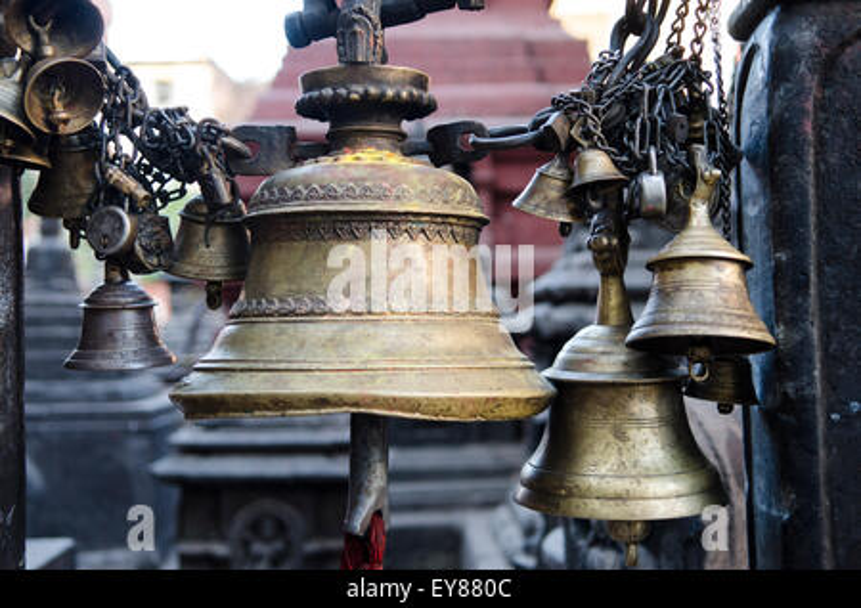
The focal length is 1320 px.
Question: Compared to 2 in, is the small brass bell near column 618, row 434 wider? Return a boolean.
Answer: True

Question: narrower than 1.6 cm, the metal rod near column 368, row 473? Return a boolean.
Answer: False

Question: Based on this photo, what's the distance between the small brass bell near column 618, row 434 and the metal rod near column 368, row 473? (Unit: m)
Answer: ~0.210 m

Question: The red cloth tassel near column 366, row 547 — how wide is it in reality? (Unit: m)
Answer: ~0.035 m

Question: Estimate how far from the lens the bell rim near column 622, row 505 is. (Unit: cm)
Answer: ~106.0 cm

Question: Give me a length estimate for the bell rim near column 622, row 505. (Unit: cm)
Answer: ~17.1 cm

